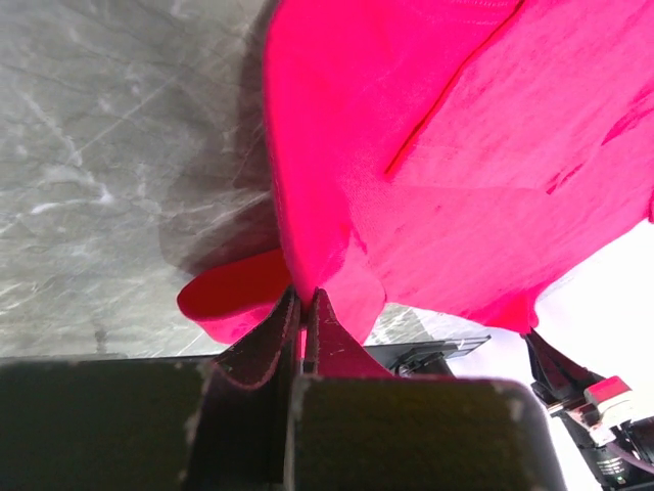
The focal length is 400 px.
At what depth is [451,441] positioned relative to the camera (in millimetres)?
30

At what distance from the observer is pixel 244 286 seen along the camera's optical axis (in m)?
0.183

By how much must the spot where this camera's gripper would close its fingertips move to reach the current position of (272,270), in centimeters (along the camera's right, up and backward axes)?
(-1.9, 0.7, -3.9)

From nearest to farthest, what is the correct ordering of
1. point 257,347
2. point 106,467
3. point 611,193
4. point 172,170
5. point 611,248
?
point 106,467
point 257,347
point 172,170
point 611,193
point 611,248

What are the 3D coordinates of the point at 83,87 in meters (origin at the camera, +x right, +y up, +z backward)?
(-0.066, 0.043, -0.107)

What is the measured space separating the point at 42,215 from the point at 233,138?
6.9cm

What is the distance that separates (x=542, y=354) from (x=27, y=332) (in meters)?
0.580

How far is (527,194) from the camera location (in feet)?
0.978

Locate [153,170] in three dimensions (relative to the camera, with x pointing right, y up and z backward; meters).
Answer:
(-0.060, 0.027, -0.139)

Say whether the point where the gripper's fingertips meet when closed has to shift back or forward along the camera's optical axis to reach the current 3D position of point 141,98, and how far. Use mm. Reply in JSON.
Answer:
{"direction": "back", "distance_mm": 33}

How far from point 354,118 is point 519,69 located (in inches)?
3.13

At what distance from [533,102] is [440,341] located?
19.69 inches

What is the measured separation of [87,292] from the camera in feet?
0.570

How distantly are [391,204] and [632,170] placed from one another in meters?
0.287

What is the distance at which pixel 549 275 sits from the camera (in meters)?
0.586

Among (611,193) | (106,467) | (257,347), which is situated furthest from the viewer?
(611,193)

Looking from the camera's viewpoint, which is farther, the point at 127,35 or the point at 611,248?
the point at 611,248

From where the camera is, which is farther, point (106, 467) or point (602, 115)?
point (602, 115)

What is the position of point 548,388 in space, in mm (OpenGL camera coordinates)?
(296, -186, -527)

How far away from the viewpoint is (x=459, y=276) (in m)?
0.393

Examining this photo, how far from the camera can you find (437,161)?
20.0 centimetres

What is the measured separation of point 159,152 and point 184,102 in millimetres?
21

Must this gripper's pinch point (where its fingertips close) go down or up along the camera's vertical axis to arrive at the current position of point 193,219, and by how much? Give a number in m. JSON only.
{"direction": "up", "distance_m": 0.030}

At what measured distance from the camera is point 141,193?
14.4 centimetres

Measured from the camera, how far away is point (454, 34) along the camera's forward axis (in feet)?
0.471

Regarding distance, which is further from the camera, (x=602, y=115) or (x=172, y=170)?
(x=602, y=115)

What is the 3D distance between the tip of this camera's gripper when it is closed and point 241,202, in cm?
5.3
